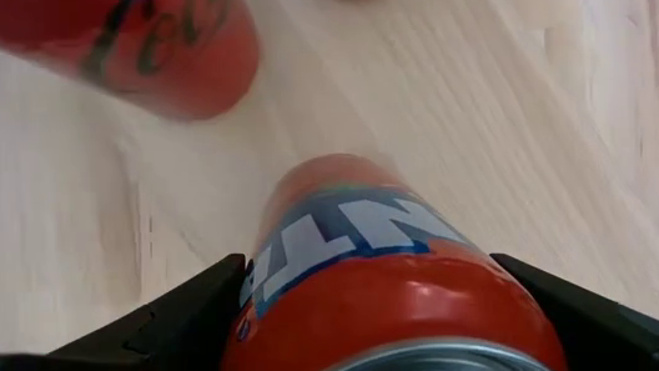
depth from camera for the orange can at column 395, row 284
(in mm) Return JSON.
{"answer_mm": 58}
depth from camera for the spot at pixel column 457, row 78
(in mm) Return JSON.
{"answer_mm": 193}
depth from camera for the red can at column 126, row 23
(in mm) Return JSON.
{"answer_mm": 87}
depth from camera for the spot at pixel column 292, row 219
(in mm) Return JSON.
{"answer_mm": 93}
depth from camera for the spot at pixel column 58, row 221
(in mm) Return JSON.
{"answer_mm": 237}
